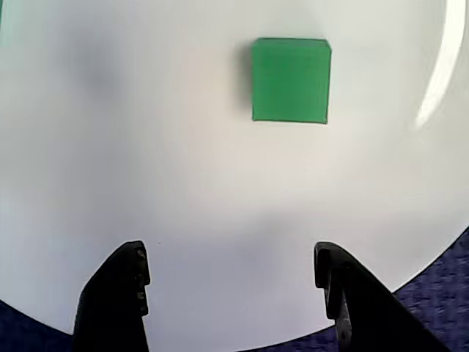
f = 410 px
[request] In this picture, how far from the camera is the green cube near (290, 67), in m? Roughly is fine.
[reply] 0.11 m
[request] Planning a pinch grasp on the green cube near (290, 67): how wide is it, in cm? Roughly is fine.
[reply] 2 cm
